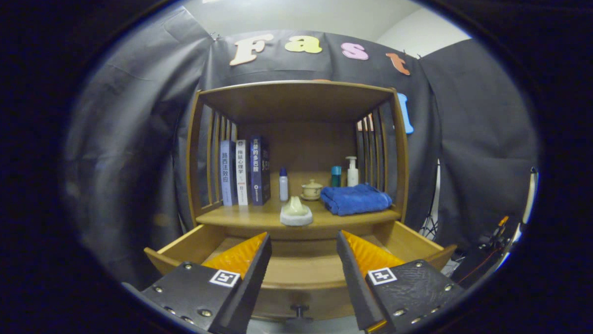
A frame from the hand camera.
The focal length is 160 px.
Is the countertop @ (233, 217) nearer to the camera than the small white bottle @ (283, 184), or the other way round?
countertop
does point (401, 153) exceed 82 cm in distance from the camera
No.
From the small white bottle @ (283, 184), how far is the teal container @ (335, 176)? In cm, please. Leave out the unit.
19.8
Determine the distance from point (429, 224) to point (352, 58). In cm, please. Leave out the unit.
148.6
